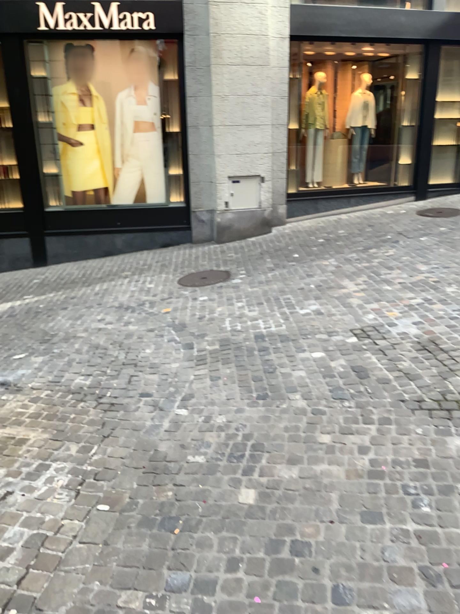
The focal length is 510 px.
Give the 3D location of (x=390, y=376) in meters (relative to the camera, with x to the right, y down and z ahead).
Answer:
(1.10, 0.52, 3.50)

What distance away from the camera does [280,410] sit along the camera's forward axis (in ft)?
10.6

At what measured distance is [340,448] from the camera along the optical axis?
273 centimetres

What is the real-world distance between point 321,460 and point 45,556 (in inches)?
53.4

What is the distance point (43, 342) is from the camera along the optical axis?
474 centimetres

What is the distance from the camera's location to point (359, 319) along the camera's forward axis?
460 cm

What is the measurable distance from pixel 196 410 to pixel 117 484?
0.86 m

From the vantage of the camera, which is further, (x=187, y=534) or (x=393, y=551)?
(x=187, y=534)

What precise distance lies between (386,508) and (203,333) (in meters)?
2.75

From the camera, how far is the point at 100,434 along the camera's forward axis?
10.0 ft

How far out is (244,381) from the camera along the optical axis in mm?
3707

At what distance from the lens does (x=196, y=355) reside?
429 cm

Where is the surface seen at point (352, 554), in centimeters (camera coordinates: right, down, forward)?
(48, 99, 200)

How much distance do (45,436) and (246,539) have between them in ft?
4.82

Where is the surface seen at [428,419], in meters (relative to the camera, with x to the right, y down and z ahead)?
(1.14, 0.68, 2.93)

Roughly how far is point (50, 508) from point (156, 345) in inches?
89.1

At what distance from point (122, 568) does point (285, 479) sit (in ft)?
2.83

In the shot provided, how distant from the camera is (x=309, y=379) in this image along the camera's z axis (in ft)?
11.8

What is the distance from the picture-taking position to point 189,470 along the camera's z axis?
8.75ft
